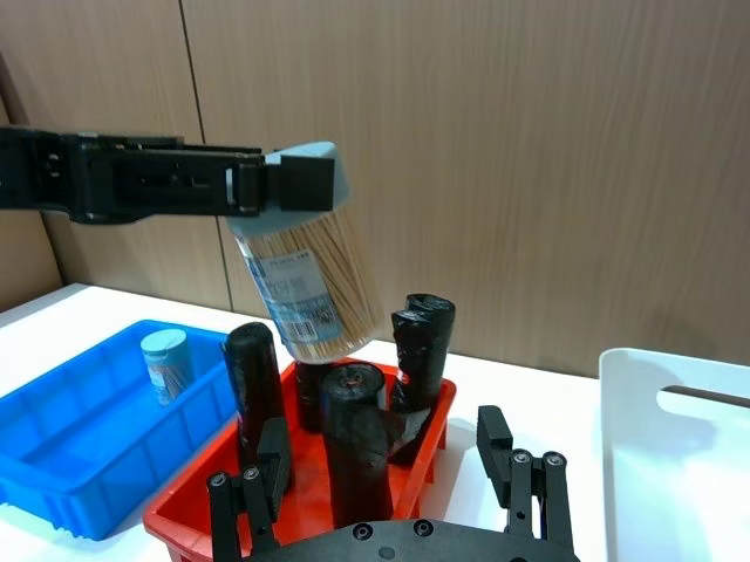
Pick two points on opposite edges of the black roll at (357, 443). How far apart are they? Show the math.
Actual size ~ 4.4 cm
Edge pixels: (325, 446), (388, 442)
Apparent size = sqrt((388 - 325)**2 + (446 - 442)**2) = 63 px
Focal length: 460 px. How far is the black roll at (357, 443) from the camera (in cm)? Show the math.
Depth = focal length * actual size / apparent size = 460 * 4.4 / 63 = 32.1 cm
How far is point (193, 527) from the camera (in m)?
0.362
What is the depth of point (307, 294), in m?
0.177
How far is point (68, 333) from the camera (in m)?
0.725
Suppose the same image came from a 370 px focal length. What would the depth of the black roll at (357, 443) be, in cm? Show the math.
Depth = focal length * actual size / apparent size = 370 * 4.4 / 63 = 25.8 cm
